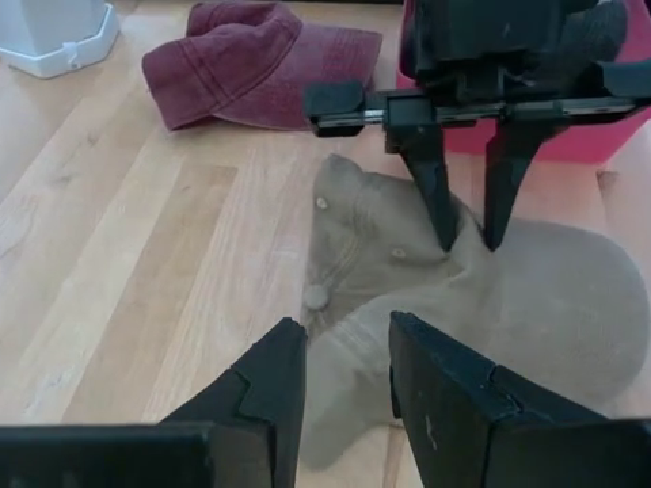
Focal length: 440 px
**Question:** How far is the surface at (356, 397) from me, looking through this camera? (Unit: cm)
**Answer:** About 23.3 cm.

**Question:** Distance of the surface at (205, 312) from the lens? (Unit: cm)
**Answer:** About 28.8 cm.

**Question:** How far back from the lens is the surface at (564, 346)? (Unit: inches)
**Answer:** About 9.8 in.

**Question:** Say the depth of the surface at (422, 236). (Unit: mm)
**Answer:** About 254 mm.

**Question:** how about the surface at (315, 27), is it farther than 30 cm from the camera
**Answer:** Yes.

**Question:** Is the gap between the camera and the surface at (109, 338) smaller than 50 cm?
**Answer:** Yes.

